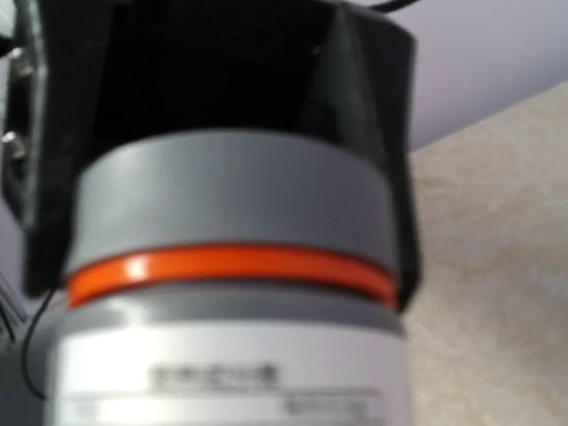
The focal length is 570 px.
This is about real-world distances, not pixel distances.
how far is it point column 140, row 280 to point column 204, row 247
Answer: Somewhere around 0.8 centimetres.
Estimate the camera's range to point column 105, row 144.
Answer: 14.3 centimetres from the camera.
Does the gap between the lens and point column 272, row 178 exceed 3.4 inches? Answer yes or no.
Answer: No
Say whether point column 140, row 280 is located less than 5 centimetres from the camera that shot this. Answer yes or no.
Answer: No
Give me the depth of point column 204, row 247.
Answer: 6.2 centimetres.
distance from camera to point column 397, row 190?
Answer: 10.3 centimetres, roughly.
